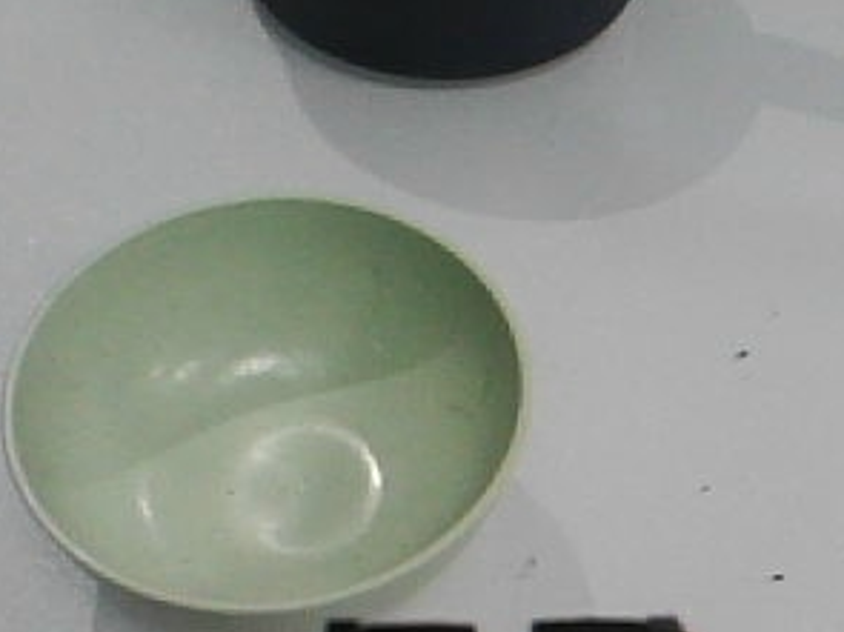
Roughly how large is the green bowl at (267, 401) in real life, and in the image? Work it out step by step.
Real size ≈ 13.5 cm
Edges: (7, 404), (522, 404)
Size in pixels = 522 - 7 = 515 px
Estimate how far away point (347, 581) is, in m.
0.40
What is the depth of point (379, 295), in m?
0.42
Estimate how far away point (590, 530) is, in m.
0.41
